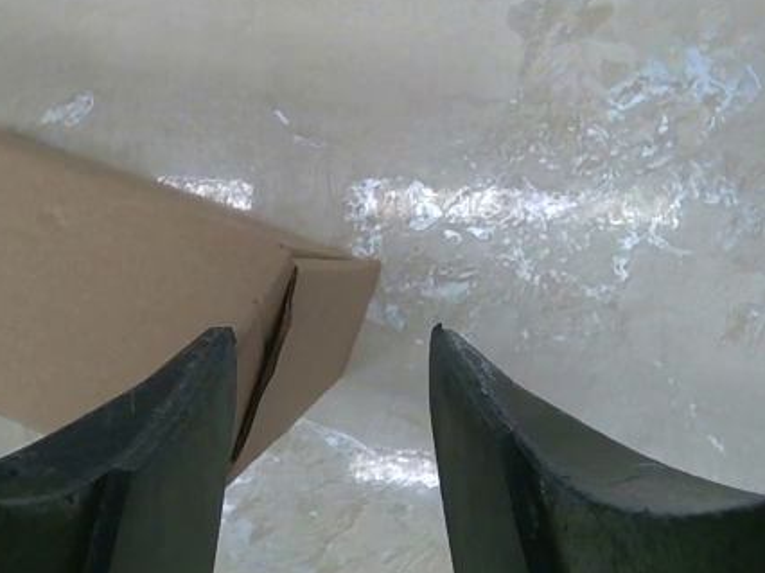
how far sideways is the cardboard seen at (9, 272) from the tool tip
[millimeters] Just about 81 millimeters to the left.
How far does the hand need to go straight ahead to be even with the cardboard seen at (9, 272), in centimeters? Around 2.9 centimeters to go.
